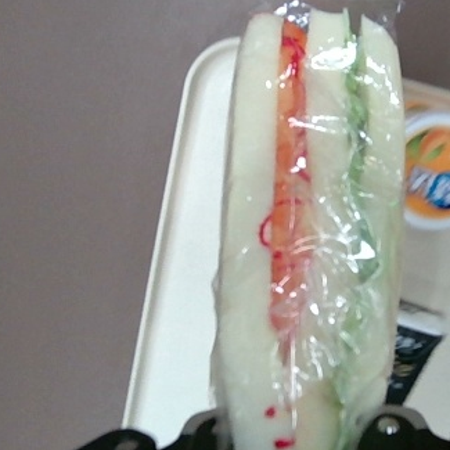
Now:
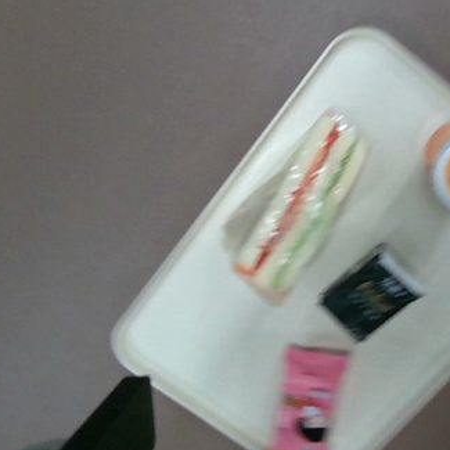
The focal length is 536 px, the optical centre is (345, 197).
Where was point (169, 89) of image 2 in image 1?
[25, 221]
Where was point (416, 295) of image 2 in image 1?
[436, 338]
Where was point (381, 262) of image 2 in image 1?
hidden
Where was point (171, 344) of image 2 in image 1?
out of view
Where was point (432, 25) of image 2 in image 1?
out of view
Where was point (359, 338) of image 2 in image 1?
hidden
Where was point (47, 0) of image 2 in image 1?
out of view
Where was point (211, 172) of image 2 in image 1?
[125, 296]
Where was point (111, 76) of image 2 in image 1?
out of view
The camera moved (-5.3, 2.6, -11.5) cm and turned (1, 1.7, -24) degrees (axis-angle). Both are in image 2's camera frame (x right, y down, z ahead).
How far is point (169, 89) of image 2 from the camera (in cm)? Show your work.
Same point in image 1: (25, 221)
Lens distortion: small
Without the rotation = (25, 221) rotated by (-1, -1.7, 24) degrees = (20, 93)
Shift in x = 20 - 169 = -149 px
Pixels from centre = 20 - 345 = -325 px
Depth = (focal length · move right - pixels from centre · move ahead) / shift = (536 · (-5.3) - (-325) · (-11.5)) / (-149) = (-2840.8 - 3737.5) / (-149) = -6578.3 / (-149) = 44.1 cm
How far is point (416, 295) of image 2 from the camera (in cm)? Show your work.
Same point in image 1: (436, 338)
Lens distortion: small
Without the rotation = (436, 338) rotated by (-1, -1.7, 24) degrees = (353, 369)
Shift in y = 369 - 295 = 74 px
Pixels from centre = 369 - 197 = 172 px
Depth = (focal length · move down - pixels from centre · move ahead) / shift = (536 · 2.6 - 172 · (-11.5)) / 74 = (1393.6 - (-1978)) / 74 = 3371.6 / 74 = 45.6 cm
